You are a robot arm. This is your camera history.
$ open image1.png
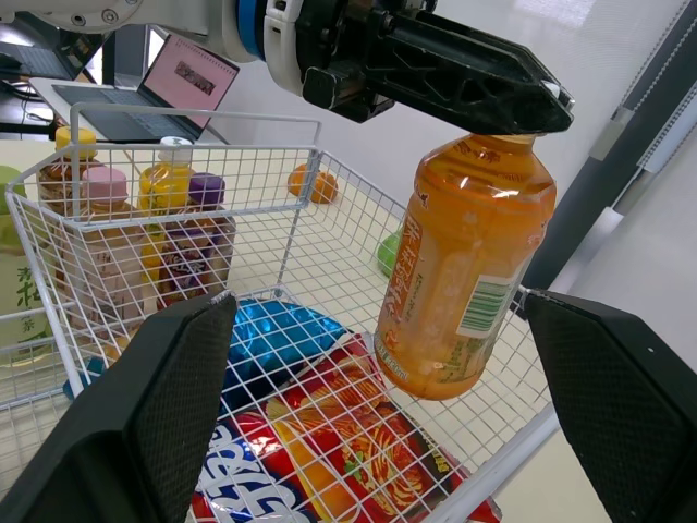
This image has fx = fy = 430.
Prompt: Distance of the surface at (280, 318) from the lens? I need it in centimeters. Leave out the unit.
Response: 35.4

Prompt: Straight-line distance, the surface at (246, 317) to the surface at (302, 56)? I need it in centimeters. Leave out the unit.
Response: 21.7

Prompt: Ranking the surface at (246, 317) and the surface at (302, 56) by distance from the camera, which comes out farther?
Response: surface at (246, 317)

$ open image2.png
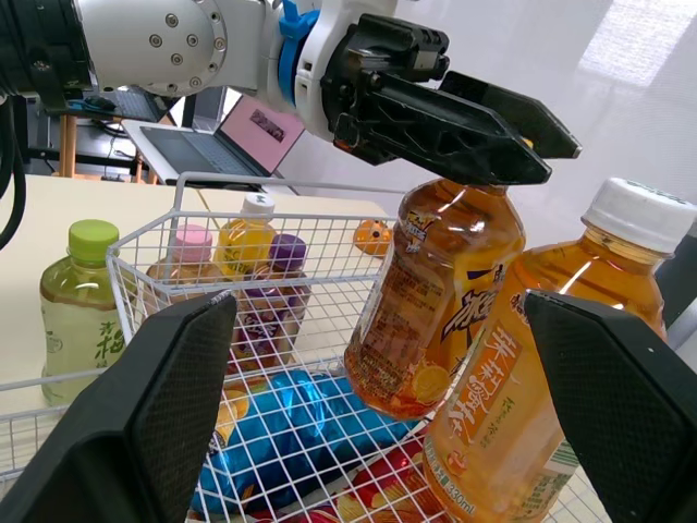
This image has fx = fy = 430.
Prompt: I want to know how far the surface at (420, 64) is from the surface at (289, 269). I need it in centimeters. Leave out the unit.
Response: 24.7

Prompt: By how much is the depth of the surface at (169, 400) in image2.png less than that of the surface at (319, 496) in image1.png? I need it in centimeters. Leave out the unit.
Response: 19.6

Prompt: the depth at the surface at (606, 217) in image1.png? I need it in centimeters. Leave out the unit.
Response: 67.2

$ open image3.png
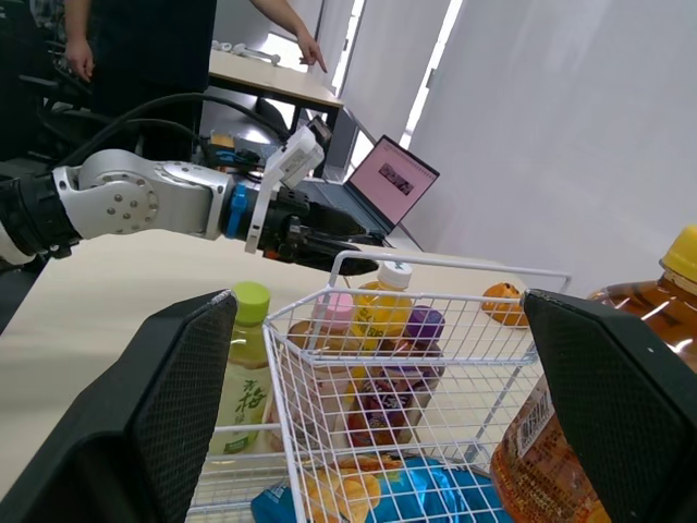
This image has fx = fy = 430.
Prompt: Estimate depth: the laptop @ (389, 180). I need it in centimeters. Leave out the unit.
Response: 118.3

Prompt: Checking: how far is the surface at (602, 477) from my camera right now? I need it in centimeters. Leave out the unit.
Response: 7.4

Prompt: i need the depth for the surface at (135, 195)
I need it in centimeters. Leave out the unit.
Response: 32.7

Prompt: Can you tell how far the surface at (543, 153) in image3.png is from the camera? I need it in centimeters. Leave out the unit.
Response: 91.6

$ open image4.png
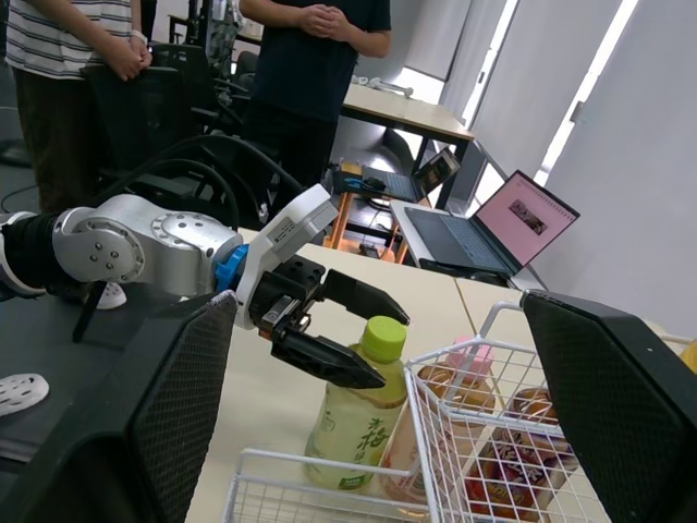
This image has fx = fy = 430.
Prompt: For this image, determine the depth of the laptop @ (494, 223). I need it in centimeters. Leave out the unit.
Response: 120.8

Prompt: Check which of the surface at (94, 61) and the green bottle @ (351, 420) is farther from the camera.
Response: surface at (94, 61)

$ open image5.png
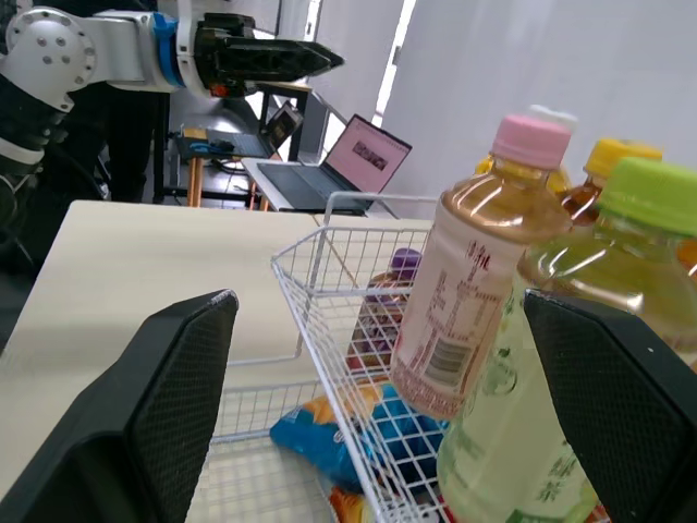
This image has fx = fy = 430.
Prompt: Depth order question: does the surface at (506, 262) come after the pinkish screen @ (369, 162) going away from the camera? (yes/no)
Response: no

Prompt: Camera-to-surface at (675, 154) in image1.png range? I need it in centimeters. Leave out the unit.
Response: 60.2

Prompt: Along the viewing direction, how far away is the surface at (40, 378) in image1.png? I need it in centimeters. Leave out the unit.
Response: 34.4

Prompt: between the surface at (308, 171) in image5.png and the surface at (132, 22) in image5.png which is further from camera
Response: surface at (308, 171) in image5.png

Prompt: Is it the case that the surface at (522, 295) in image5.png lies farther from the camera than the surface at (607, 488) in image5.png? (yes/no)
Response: yes

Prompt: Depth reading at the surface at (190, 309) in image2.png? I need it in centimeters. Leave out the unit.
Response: 8.0

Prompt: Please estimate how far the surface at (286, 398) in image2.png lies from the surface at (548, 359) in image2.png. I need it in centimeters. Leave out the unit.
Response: 22.7

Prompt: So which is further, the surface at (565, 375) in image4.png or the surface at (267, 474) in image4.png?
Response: surface at (267, 474) in image4.png

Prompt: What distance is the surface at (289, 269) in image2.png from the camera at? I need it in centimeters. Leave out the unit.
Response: 40.5

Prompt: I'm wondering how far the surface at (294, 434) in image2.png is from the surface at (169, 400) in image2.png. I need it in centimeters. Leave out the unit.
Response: 22.8

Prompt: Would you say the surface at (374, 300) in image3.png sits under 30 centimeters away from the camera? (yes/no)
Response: no

